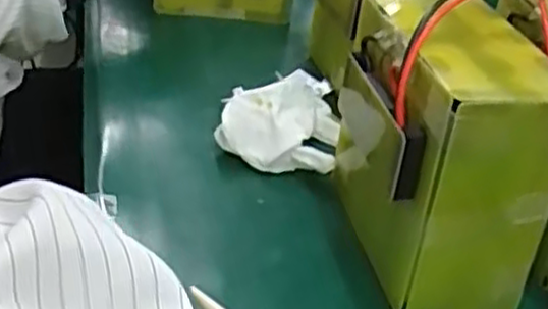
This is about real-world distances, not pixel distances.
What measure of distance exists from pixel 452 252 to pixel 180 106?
0.301 m

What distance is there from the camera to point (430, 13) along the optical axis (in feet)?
1.396

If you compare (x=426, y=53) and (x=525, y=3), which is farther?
(x=525, y=3)

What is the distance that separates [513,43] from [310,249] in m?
0.175

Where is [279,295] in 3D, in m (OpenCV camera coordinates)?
(0.003, 0.083, 0.461)

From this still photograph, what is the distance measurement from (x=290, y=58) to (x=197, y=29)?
0.345 feet

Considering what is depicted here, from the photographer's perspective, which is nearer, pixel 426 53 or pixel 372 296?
pixel 426 53

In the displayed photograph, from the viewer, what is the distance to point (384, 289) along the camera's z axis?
448mm

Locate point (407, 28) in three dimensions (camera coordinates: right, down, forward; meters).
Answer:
(0.076, -0.072, 0.432)

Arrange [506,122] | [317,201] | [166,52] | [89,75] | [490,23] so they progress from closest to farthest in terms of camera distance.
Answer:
[506,122] → [490,23] → [317,201] → [89,75] → [166,52]

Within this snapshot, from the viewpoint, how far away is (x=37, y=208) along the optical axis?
160 millimetres

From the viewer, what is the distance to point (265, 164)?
554 mm

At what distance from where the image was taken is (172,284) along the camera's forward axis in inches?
6.89

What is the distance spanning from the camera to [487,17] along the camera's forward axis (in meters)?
0.462

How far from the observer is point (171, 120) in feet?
2.034

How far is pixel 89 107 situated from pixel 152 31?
0.156 m

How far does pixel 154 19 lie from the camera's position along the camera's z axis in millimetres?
785

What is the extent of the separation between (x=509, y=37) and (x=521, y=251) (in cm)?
12.0

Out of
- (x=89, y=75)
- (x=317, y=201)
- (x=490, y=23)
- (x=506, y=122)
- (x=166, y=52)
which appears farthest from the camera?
(x=166, y=52)

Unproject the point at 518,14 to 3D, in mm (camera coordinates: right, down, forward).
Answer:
(158, -91, 498)

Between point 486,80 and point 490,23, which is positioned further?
point 490,23

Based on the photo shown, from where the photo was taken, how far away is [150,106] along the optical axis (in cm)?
65.7

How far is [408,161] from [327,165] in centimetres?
15.0
